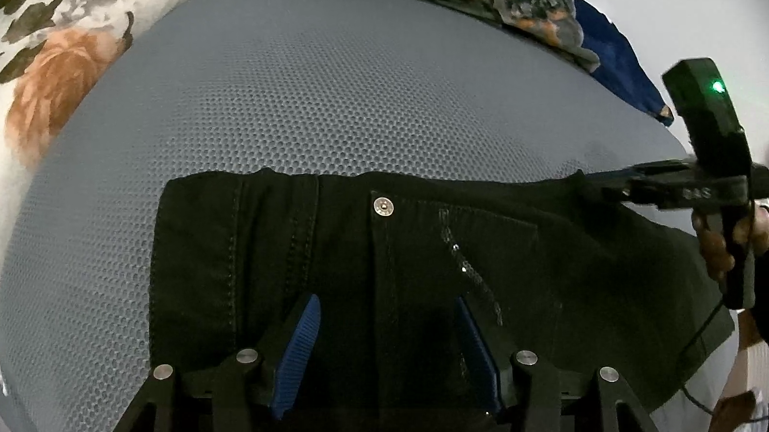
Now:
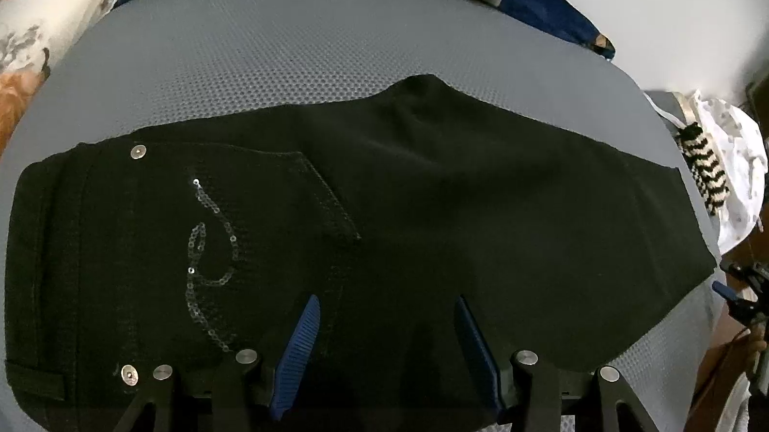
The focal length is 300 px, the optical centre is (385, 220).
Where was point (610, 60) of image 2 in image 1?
[668, 128]
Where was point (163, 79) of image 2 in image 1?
[328, 95]
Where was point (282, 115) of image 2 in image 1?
[496, 185]
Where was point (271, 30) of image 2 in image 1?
[434, 70]
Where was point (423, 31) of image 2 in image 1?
[554, 101]
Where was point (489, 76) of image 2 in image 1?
[604, 156]
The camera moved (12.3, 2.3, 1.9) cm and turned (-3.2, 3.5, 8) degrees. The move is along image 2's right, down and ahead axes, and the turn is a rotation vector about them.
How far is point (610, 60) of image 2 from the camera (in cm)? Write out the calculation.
Same point in image 1: (668, 128)
Lens distortion: too large to triangulate
Estimated depth: about 50.8 cm
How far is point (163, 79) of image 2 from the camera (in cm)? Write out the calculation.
Same point in image 1: (328, 95)
Lens distortion: too large to triangulate
Estimated depth: about 18.4 cm
